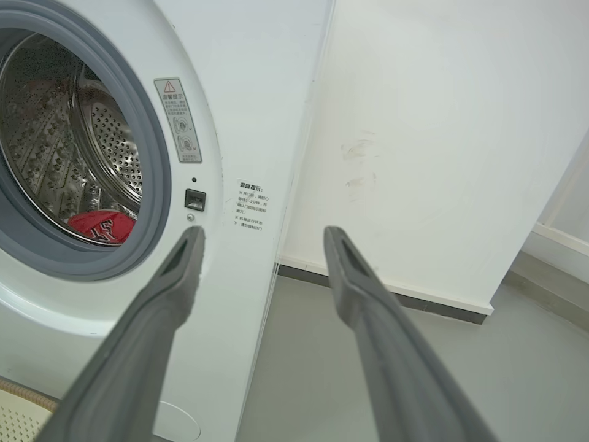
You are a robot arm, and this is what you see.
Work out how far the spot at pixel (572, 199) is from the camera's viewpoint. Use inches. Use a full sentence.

The range from the camera to the spot at pixel (572, 199) is 52.5 inches.

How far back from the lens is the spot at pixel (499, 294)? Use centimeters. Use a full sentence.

Relative to the camera, the spot at pixel (499, 294) sits at a depth of 124.9 centimeters.

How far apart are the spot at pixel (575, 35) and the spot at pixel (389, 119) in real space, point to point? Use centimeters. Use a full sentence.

The distance from the spot at pixel (575, 35) to the spot at pixel (389, 119) is 43.0 centimeters.

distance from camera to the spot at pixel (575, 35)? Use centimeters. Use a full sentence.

The distance from the camera to the spot at pixel (575, 35) is 71.0 centimeters.

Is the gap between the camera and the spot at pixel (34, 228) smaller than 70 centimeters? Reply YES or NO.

YES

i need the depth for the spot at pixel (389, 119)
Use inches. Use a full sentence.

The distance between the lens and the spot at pixel (389, 119) is 32.8 inches.

